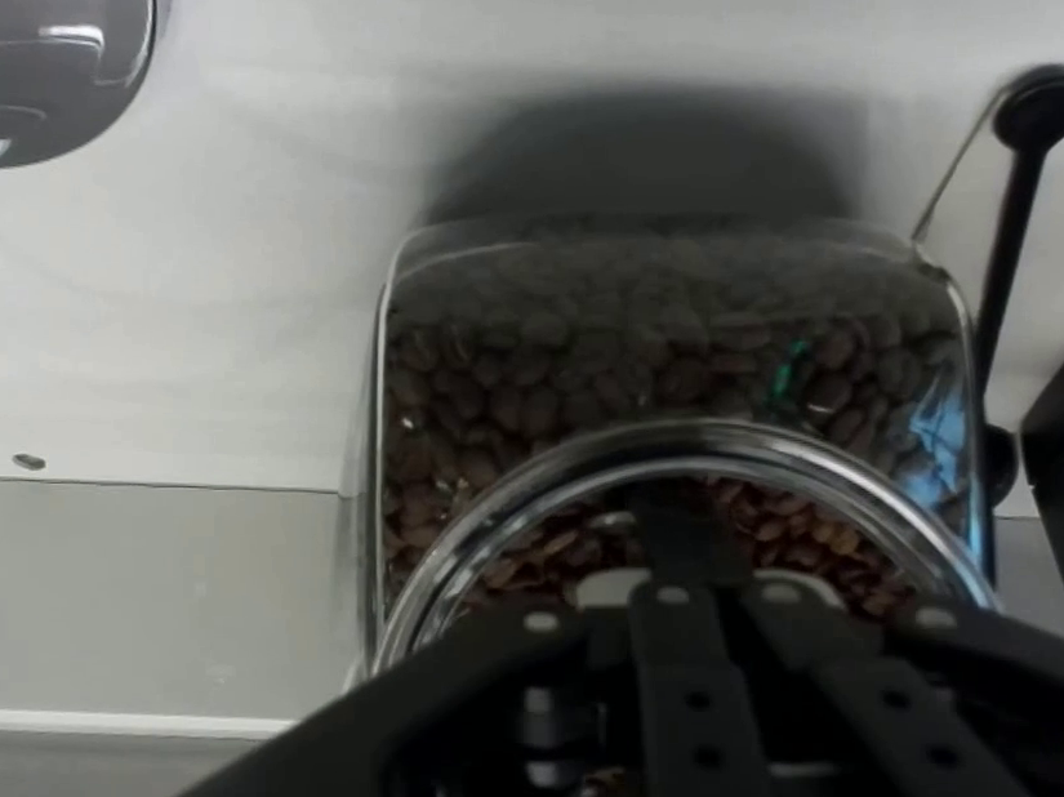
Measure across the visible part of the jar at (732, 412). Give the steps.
Physical size ≈ 13.0 cm
Edges: (358, 451), (978, 387)
Apparent size = sqrt((978 - 358)^2 + (451 - 387)^2) = 623 px
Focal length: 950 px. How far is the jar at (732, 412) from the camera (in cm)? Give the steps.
Depth = focal length * physical size / apparent size = 950 * 13.0 / 623 = 19.8 cm
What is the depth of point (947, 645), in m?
0.114
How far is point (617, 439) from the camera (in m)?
0.162
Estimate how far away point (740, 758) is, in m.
0.088
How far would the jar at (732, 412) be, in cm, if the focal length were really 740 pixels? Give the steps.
Depth = focal length * physical size / apparent size = 740 * 13.0 / 623 = 15.4 cm
